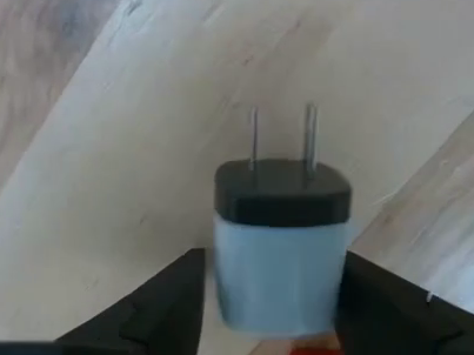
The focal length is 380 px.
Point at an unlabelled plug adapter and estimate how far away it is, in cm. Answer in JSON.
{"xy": [282, 195], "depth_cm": 7.8}
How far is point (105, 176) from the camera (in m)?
0.102
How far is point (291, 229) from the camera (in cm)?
7.9
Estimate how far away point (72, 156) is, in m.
0.100
